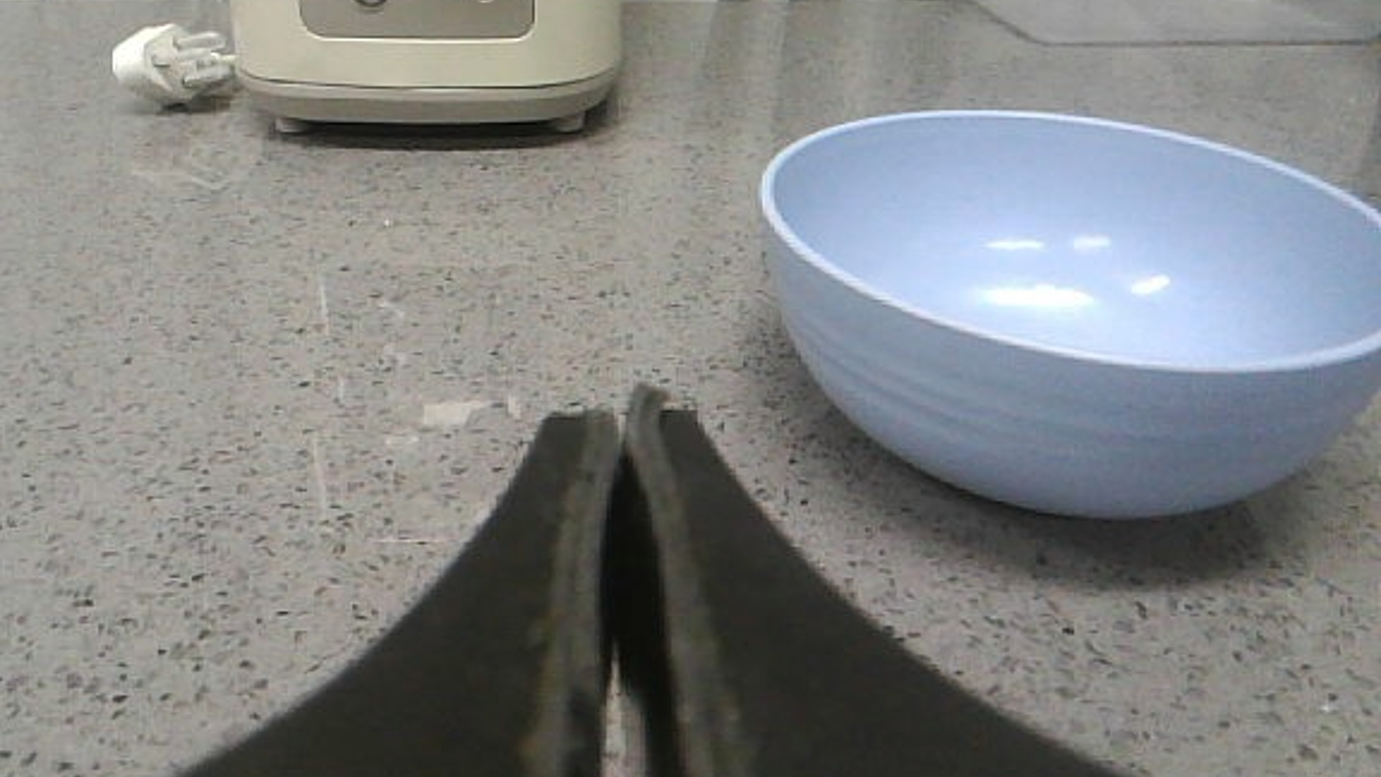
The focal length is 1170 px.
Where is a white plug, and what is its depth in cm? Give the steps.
Pixel: (169, 65)
Opposite edges: (173, 25), (173, 104)
Size in pixels = 104 - 25 = 79 px
Physical size ≈ 3.3 cm
Depth = focal length · physical size / size in pixels = 1170 · 3.3 / 79 = 48.9 cm
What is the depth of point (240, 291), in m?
0.339
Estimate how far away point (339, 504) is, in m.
0.249
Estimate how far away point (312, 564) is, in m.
0.232
